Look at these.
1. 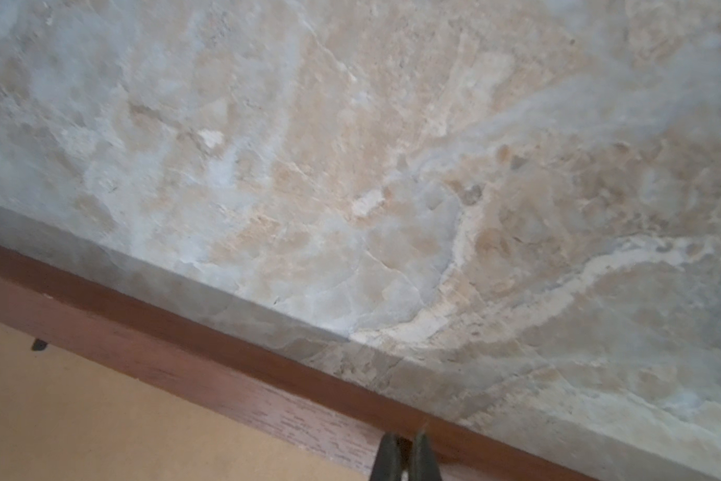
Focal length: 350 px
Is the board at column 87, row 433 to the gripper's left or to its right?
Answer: Left.
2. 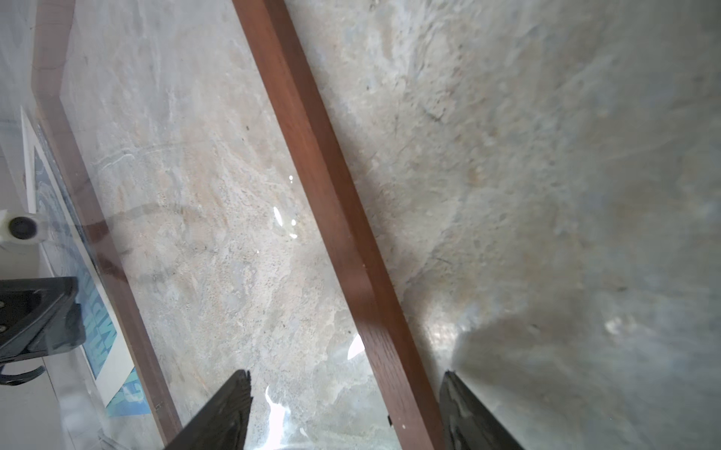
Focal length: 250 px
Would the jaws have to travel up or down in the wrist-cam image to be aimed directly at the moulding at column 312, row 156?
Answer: Up.
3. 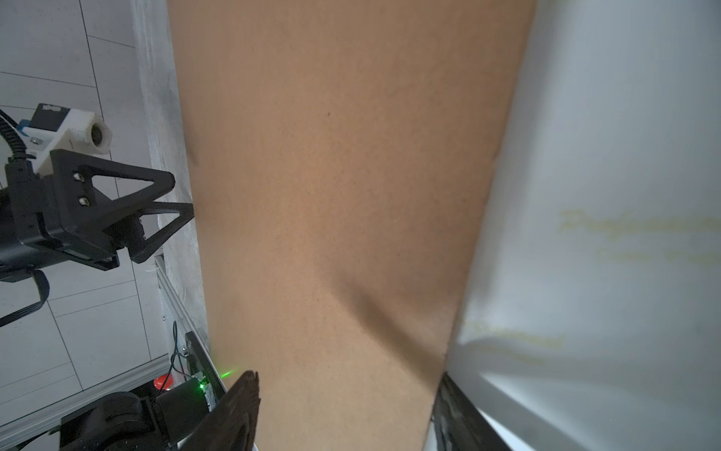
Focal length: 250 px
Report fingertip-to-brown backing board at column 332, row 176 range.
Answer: 7.8 centimeters.
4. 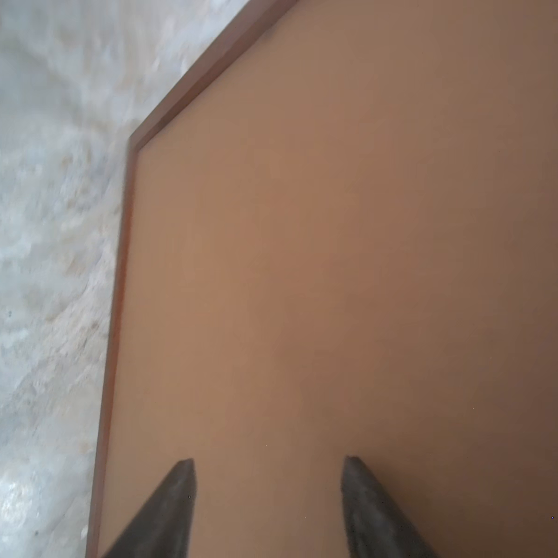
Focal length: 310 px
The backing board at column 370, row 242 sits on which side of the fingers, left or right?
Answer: Right.
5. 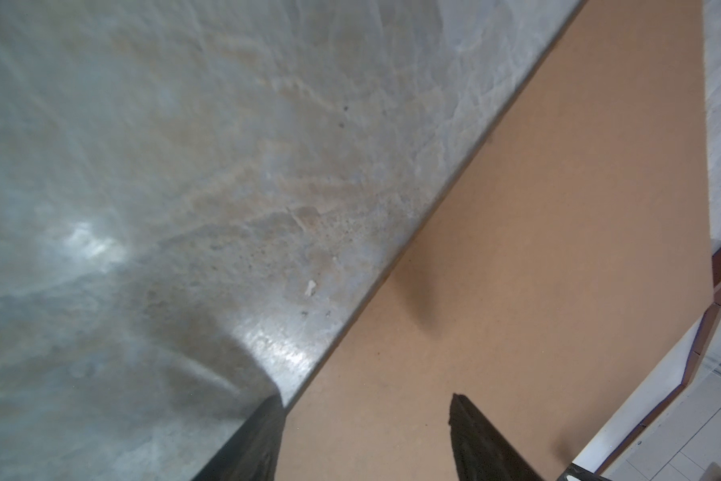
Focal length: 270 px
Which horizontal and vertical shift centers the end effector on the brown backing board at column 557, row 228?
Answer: 8.7 centimeters right and 4.3 centimeters up.
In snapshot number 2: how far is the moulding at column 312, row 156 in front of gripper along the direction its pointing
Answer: 5.0 centimeters.
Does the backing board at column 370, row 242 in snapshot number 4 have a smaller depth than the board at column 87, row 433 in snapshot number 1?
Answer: Yes.
